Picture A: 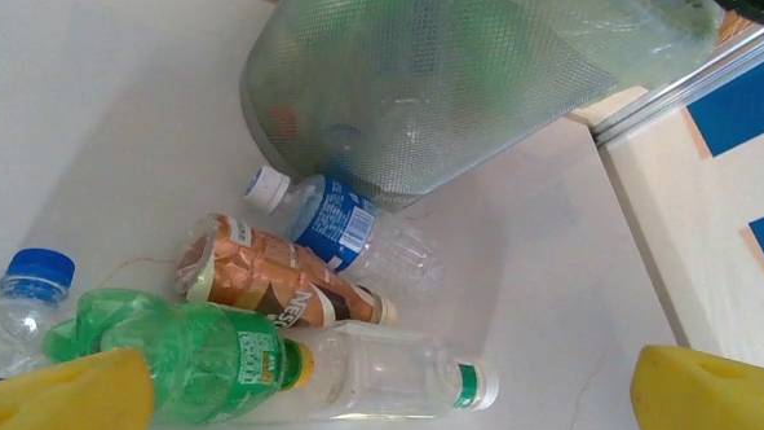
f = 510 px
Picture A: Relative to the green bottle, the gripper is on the right.
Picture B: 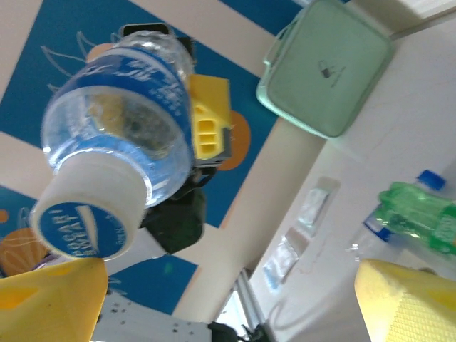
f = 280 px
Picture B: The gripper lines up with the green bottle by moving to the right.
